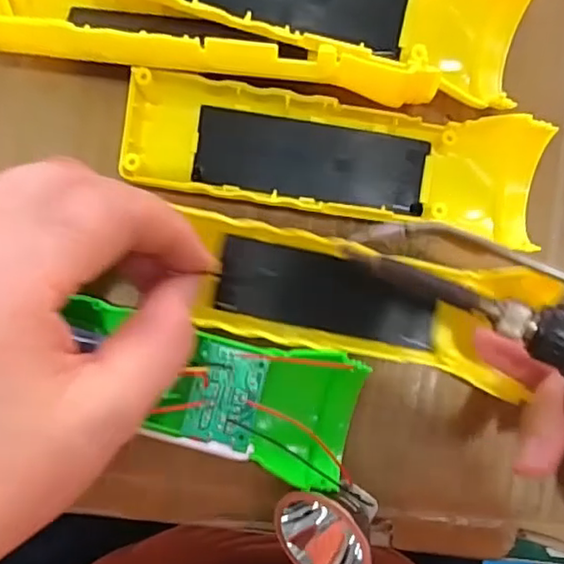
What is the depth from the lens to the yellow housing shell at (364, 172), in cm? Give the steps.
Opposite edges: (125, 114), (532, 183)
True span across the line of sight ≈ 16.5 cm
Apparent span = sqrt((532 - 125)^2 + (183 - 114)^2) = 413 px
Focal length ≈ 610 px
Depth = focal length * true span / apparent span = 610 * 16.5 / 413 = 24.4 cm
